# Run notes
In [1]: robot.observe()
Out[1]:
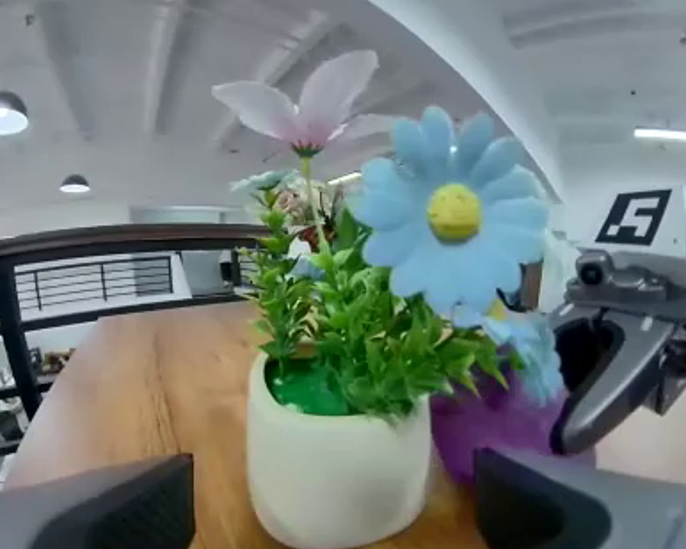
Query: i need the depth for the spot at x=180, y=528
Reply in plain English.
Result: Looking through the camera, the spot at x=180, y=528 is about 61 millimeters away.
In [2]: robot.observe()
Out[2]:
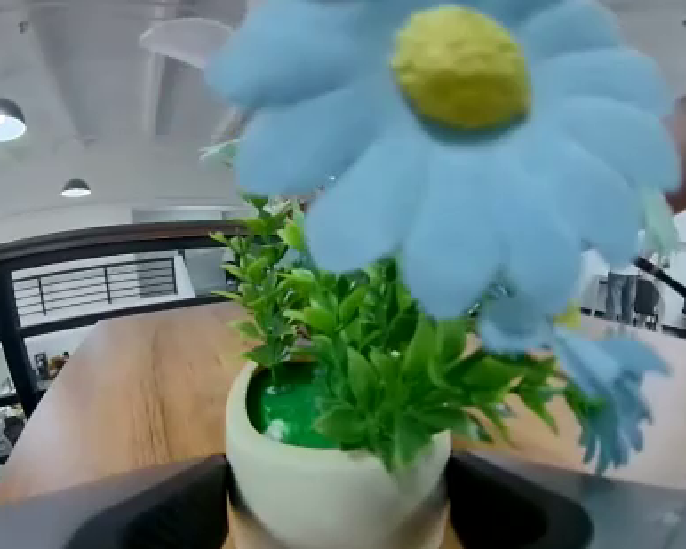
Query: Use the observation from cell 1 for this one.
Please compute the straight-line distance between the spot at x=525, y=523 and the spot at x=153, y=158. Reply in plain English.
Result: Going straight from the spot at x=525, y=523 to the spot at x=153, y=158 covers 6692 millimeters.
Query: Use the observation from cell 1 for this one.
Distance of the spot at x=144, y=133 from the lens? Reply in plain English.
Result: The z-distance from the camera to the spot at x=144, y=133 is 4553 millimeters.
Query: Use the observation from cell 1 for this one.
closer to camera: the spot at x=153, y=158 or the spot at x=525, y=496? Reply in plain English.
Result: When the spot at x=153, y=158 and the spot at x=525, y=496 are compared by distance to the camera, the closer is the spot at x=525, y=496.
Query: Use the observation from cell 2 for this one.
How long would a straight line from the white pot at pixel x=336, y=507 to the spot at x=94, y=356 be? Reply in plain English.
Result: The direct distance between the white pot at pixel x=336, y=507 and the spot at x=94, y=356 works out to 440 millimeters.
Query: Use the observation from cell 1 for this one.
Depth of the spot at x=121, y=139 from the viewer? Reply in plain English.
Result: By my estimate, the spot at x=121, y=139 is 4238 millimeters from the camera.
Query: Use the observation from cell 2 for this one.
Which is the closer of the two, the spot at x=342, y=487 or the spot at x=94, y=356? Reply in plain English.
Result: The spot at x=342, y=487 and the spot at x=94, y=356 differ in depth, and the closer of them is the spot at x=342, y=487.
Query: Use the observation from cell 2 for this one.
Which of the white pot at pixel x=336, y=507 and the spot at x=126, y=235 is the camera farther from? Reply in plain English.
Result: Comparing the white pot at pixel x=336, y=507 with the spot at x=126, y=235, the object at greater depth is the spot at x=126, y=235.
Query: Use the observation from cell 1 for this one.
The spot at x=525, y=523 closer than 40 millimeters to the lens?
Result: no
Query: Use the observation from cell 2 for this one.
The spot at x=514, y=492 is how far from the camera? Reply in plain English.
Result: The camera sees the spot at x=514, y=492 at a depth of 57 millimeters.
